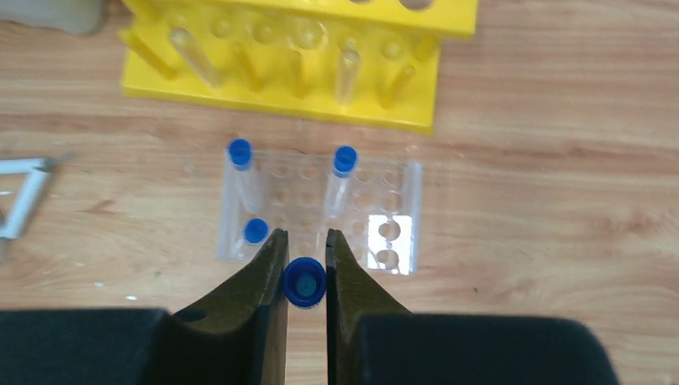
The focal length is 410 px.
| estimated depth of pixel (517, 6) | 0.323 metres |
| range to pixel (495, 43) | 0.320 metres |
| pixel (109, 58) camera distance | 0.307 metres |
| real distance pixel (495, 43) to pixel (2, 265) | 0.409 metres |
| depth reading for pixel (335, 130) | 0.310 metres |
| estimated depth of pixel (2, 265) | 0.292 metres |
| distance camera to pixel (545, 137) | 0.316 metres |
